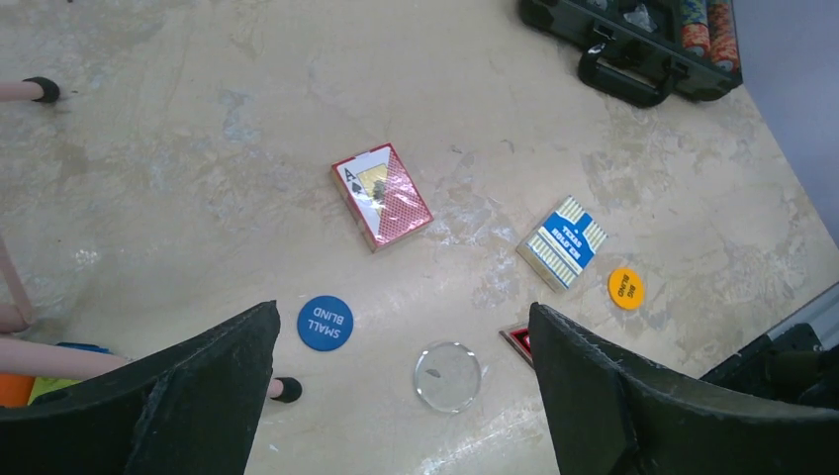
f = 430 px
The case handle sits 57 centimetres from the camera.
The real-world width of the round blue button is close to 5 centimetres.
